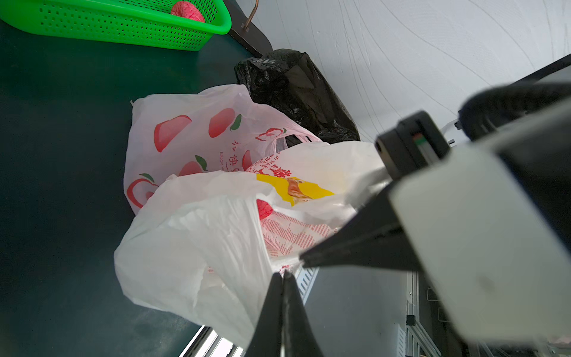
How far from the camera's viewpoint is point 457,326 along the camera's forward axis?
2.76 inches

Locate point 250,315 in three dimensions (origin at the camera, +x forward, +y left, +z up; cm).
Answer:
(10.9, 1.8, -7.3)

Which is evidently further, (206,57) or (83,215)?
(206,57)

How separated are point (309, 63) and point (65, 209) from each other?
459mm

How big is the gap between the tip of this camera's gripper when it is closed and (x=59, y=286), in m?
0.27

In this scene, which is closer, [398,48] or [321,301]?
[321,301]

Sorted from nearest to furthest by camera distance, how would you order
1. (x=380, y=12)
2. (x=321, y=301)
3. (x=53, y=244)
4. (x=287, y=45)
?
(x=53, y=244) < (x=321, y=301) < (x=380, y=12) < (x=287, y=45)

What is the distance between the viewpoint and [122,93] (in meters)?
0.33

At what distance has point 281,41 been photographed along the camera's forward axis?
72.8 centimetres

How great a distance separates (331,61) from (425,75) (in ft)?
0.92

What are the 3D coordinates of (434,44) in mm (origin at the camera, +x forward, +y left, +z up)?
(532, -405, 323)

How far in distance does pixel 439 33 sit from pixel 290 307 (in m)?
0.72

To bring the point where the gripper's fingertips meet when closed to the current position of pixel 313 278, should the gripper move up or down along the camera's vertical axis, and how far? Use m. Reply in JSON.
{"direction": "down", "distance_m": 0.169}

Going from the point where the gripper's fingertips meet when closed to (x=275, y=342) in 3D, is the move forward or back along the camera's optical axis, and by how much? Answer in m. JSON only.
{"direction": "back", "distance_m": 0.036}

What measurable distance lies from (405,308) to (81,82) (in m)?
0.95

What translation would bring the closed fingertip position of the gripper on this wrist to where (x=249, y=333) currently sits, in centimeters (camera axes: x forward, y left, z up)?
(2.1, 2.0, -3.7)

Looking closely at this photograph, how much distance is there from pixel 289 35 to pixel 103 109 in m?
0.62

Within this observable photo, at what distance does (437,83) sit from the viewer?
0.56 m

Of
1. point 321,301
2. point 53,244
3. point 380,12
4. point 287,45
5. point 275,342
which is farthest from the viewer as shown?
point 287,45

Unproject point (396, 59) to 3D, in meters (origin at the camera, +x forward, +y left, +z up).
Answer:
(0.586, -0.334, 0.314)

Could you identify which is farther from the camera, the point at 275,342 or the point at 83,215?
the point at 83,215

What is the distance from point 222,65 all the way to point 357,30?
1.374 ft

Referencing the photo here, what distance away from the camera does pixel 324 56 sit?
2.229ft

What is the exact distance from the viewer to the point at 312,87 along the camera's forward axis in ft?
1.55

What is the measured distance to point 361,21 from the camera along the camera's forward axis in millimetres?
590

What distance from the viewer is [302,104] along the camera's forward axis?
525mm

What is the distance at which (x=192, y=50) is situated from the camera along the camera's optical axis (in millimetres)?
454
